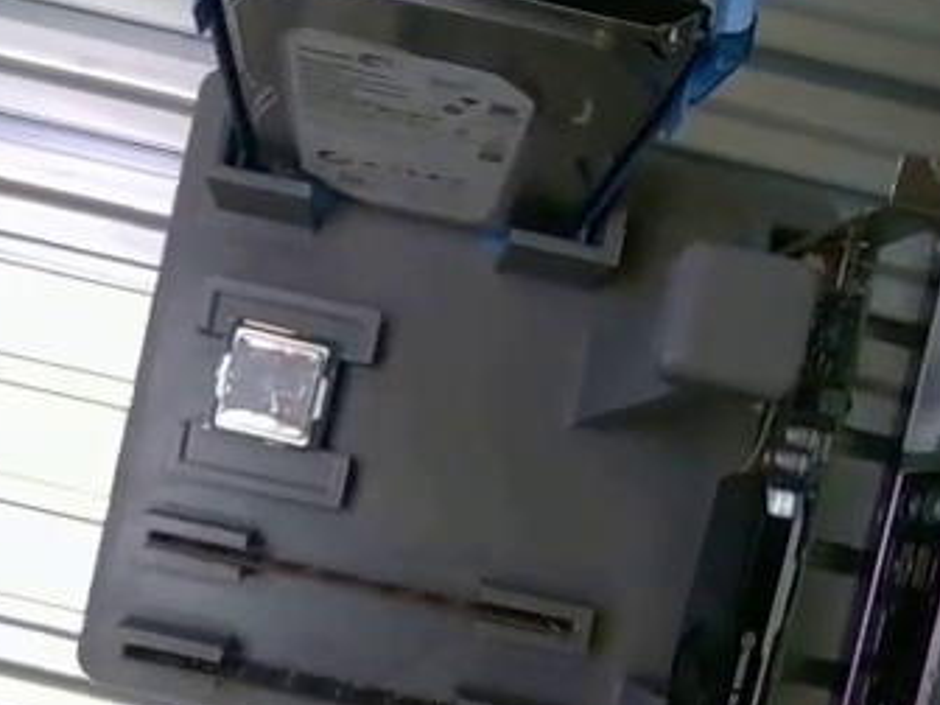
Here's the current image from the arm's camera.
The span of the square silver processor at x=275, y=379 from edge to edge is 3.5 cm.
